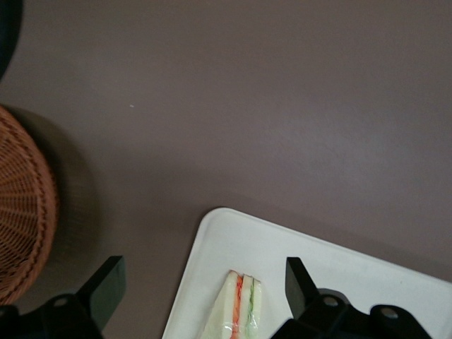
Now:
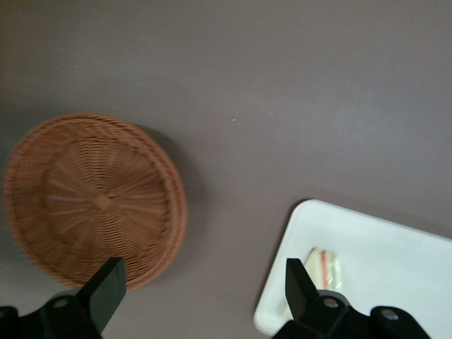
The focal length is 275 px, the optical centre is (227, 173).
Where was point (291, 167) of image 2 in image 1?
[200, 166]
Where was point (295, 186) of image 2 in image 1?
[206, 191]
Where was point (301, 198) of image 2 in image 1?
[212, 206]
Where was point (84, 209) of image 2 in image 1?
out of view
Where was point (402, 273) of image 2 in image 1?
hidden
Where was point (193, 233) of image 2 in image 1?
[81, 245]
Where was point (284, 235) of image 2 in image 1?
[192, 253]
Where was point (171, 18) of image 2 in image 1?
out of view
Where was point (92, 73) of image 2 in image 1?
out of view
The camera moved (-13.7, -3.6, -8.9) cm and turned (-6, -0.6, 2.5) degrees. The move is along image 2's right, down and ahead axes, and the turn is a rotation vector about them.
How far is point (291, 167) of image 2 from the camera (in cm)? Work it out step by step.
Same point in image 1: (200, 166)
Lens distortion: small
Without the rotation = (200, 166) rotated by (6, 0.6, -2.5) degrees = (202, 138)
Parallax in x = 202 - 291 = -89 px
Pixels from centre = 202 - 227 = -25 px
Depth = (focal length * move right - pixels from centre * move ahead) / parallax = (275 * (-13.7) - (-25) * (-8.9)) / (-89) = (-3767.5 - 222.5) / (-89) = -3990 / (-89) = 44.8 cm
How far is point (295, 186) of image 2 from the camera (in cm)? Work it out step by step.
Same point in image 1: (206, 191)
Lens distortion: small
Without the rotation = (206, 191) rotated by (6, 0.6, -2.5) degrees = (209, 163)
Parallax in x = 209 - 295 = -86 px
Pixels from centre = 209 - 227 = -18 px
Depth = (focal length * move right - pixels from centre * move ahead) / parallax = (275 * (-13.7) - (-18) * (-8.9)) / (-86) = (-3767.5 - 160.2) / (-86) = -3927.7 / (-86) = 45.7 cm
